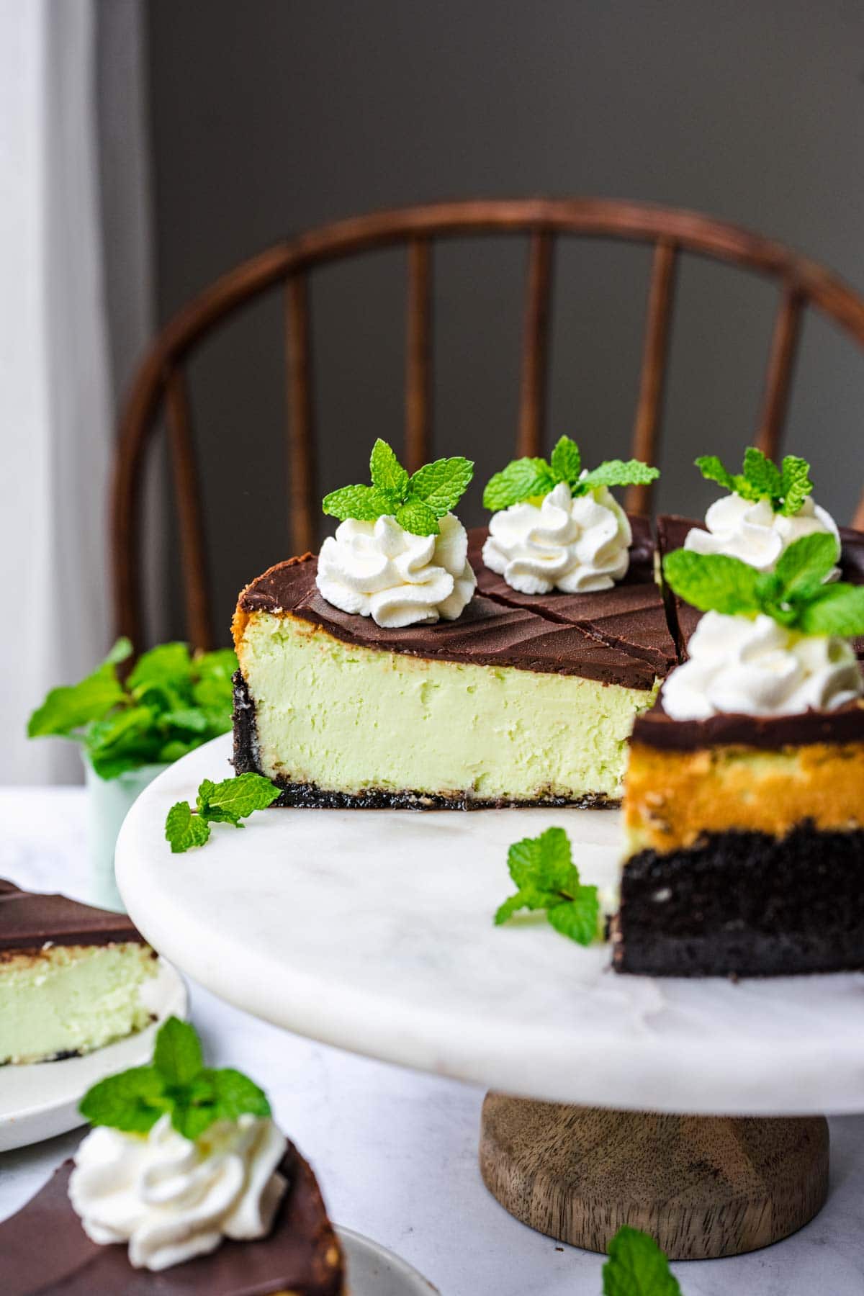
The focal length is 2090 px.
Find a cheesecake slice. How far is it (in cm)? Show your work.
Position in the image: (435, 701)
Endpoints: (237, 690), (645, 709)
Size in pixels = √((645 − 237)² + (709 − 690)²) = 408 px
Real size ≈ 10.7 cm
Distance from the camera = focal length × real size / size in pixels = 2090 × 10.7 / 408 = 54.8 cm
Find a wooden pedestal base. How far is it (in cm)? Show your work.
Position in the image: (654, 1174)
Endpoints: (481, 1161), (825, 1187)
Size in pixels = √((825 − 481)² + (1187 − 1161)²) = 345 px
Real size ≈ 8.3 cm
Distance from the camera = focal length × real size / size in pixels = 2090 × 8.3 / 345 = 50.3 cm
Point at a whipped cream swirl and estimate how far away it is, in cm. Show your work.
Position in the image: (178, 1187)
Endpoints: (71, 1200), (281, 1177)
Size in pixels = √((281 − 71)² + (1200 − 1177)²) = 211 px
Real size ≈ 4.4 cm
Distance from the camera = focal length × real size / size in pixels = 2090 × 4.4 / 211 = 43.6 cm
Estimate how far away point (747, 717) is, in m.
0.446
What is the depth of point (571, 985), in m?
0.444
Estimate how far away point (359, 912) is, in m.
0.471
